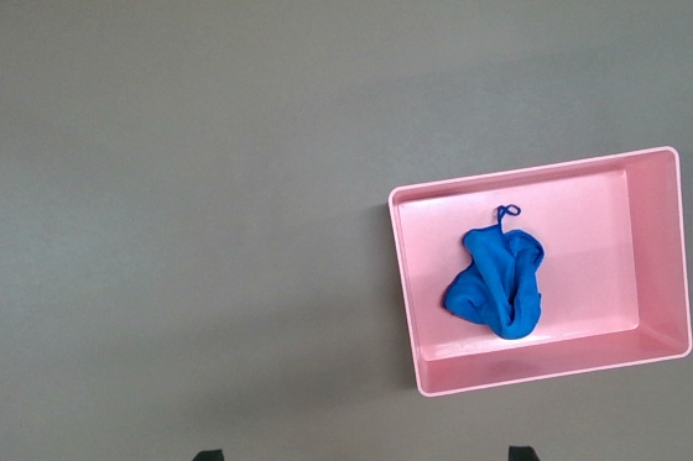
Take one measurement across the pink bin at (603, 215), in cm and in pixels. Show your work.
Actual size ≈ 33.4 cm
Edge pixels: (404, 293), (684, 250)
Size in pixels = √((684 − 404)² + (293 − 250)²) = 283 px
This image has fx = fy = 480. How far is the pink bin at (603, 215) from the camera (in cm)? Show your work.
Depth = focal length × actual size / size in pixels = 480 × 33.4 / 283 = 56.7 cm
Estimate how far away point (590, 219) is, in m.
0.620
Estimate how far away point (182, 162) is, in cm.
60.7
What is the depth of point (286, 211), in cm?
61.7
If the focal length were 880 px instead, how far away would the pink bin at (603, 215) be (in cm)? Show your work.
Depth = focal length × actual size / size in pixels = 880 × 33.4 / 283 = 103.9 cm
